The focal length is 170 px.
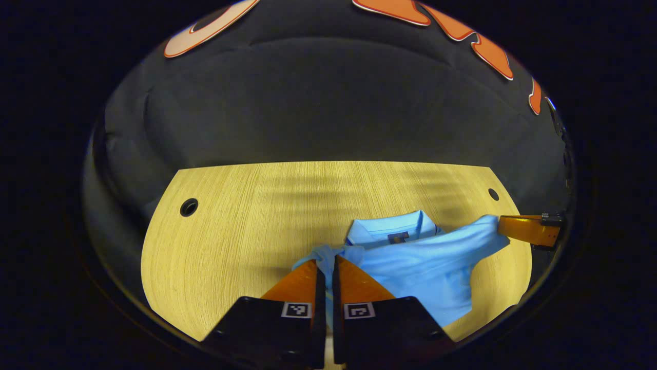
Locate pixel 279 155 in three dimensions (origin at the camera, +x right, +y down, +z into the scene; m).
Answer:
(-0.113, -0.085, 0.361)

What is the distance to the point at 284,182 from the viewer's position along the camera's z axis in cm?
37.9

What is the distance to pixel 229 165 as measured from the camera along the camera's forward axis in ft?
1.35

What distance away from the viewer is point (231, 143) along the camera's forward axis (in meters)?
0.31

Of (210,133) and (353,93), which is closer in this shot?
(353,93)

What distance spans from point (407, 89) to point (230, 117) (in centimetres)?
33.2

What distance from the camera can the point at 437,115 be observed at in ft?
0.81

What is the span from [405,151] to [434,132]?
0.09 m

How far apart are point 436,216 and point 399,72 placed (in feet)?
1.12

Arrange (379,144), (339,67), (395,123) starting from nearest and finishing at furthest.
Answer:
(339,67) → (395,123) → (379,144)

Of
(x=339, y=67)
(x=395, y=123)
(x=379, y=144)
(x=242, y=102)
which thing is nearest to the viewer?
(x=339, y=67)

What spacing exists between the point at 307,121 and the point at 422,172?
35.6 cm

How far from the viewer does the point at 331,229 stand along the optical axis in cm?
29.7

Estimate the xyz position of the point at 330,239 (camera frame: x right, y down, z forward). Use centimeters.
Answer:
(0.4, 10.4, 28.1)

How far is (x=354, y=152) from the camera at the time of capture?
0.35m

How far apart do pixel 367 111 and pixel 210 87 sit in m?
0.30

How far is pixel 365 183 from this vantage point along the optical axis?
386 mm

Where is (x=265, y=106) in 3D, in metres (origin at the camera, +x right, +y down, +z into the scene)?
(-0.109, -0.162, 0.237)

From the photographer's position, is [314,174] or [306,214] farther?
[314,174]

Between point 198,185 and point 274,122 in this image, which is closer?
point 274,122

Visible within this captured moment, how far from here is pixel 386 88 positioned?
21.5 centimetres

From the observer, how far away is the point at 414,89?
0.682ft

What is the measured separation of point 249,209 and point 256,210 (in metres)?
0.02
